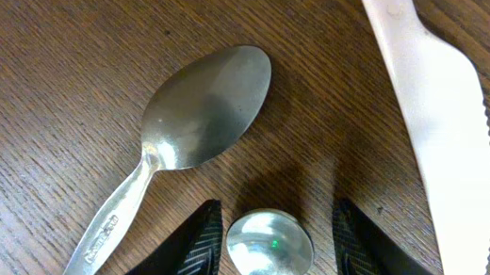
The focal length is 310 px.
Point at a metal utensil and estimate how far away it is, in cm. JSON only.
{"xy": [269, 243], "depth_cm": 9.4}
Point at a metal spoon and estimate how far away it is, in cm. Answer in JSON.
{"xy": [204, 105], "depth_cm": 8.7}
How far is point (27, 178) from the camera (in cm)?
11.2
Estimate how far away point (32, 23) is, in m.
0.105
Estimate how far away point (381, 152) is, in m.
0.094
